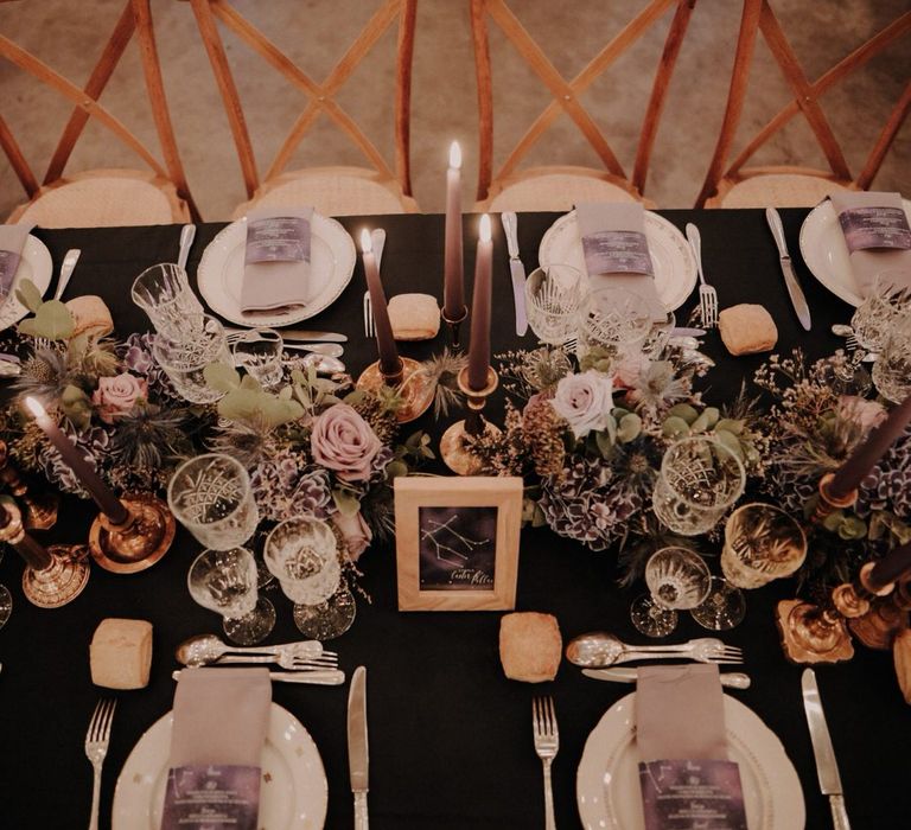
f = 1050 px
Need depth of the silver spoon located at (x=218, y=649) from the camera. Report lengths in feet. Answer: 4.2
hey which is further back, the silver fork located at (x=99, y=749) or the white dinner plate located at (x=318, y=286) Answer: white dinner plate
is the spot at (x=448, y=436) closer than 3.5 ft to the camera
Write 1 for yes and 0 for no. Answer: 0
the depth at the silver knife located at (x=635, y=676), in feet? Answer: 4.1
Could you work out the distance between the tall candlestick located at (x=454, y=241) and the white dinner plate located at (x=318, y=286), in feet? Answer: 1.3
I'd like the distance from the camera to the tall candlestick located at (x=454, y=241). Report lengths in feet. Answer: 4.1
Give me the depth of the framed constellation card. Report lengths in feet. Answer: 4.1
